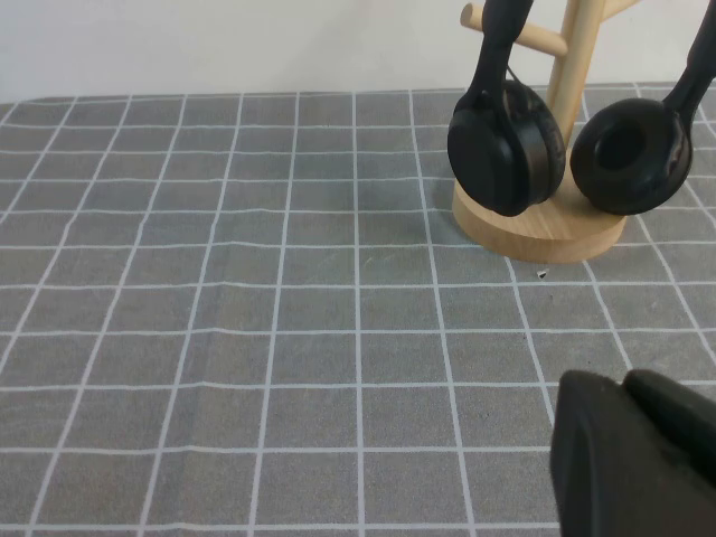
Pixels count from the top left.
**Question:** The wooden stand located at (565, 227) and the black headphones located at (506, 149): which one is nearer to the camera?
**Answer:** the black headphones

